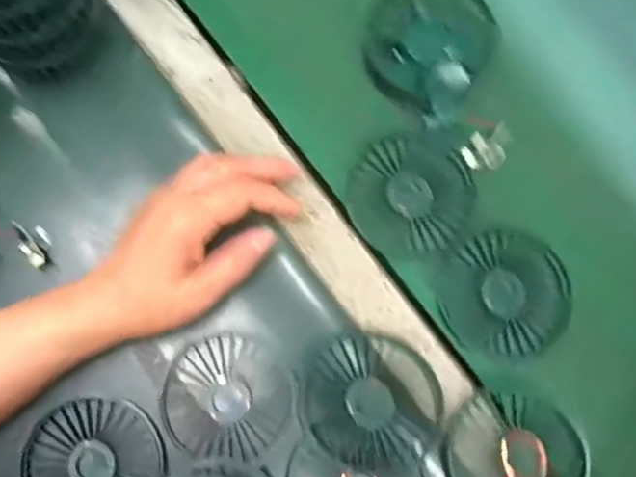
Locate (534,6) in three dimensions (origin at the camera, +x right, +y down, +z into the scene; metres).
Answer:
(0.197, -0.215, 0.610)

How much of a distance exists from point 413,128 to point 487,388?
181 millimetres

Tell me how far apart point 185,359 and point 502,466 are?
0.208m

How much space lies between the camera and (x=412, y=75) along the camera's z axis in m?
0.443

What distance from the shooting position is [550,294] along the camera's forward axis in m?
0.428

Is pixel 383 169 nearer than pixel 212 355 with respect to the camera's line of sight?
No

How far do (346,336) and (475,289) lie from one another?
0.092m

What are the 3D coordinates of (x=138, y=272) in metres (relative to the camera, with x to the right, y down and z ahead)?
(-0.106, 0.020, 0.342)

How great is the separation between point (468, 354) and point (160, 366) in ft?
0.663

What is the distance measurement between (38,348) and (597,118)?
20.18 inches

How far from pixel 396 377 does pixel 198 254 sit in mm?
149

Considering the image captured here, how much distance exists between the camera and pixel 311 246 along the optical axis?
1.335 feet

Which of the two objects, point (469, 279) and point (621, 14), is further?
point (621, 14)

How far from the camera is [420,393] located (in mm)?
387

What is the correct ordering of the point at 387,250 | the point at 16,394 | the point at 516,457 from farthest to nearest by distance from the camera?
the point at 387,250
the point at 516,457
the point at 16,394

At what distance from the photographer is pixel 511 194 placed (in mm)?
447

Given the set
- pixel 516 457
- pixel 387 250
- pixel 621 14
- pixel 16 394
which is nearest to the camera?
pixel 16 394

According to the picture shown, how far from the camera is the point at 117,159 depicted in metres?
0.466

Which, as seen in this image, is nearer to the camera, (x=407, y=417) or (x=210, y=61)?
(x=407, y=417)

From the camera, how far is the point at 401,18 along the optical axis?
44.7 cm

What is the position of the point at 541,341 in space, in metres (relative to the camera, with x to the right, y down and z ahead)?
(0.145, 0.069, 0.418)

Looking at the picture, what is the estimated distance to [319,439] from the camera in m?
0.383

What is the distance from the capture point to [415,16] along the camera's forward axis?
44.6 centimetres
